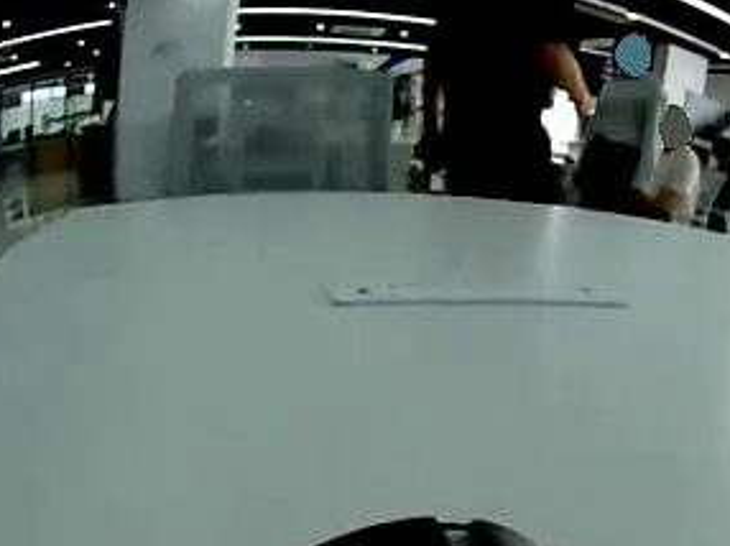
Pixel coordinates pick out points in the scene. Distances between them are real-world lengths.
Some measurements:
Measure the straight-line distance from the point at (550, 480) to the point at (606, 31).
About 6754 millimeters
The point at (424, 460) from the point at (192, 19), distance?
About 5462 millimeters
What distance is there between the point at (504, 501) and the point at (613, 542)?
About 53 millimeters
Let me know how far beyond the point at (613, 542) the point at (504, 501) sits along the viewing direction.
About 29 millimeters
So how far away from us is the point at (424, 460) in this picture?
About 250 millimeters
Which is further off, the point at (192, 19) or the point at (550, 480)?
The point at (192, 19)
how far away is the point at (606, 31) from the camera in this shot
About 5630 millimeters
